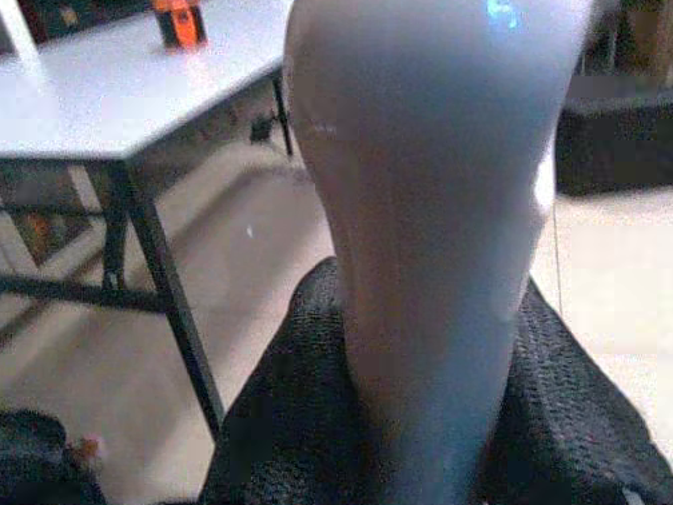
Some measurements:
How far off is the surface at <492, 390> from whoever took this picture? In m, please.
0.059 m from the camera.
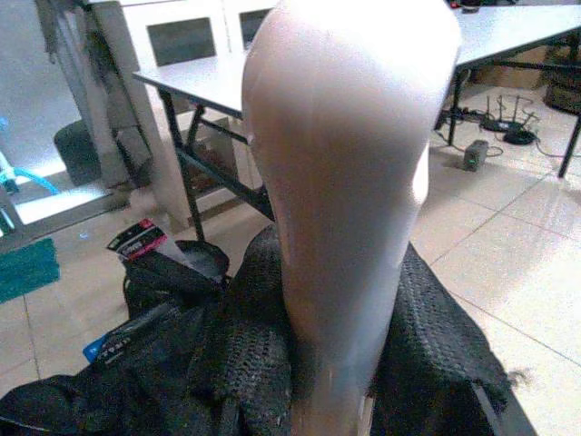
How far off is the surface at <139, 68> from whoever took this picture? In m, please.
1.233 m from the camera.
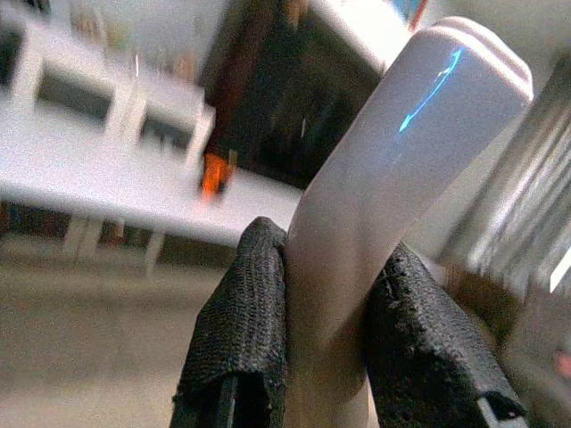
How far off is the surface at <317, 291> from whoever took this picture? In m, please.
0.072 m from the camera.
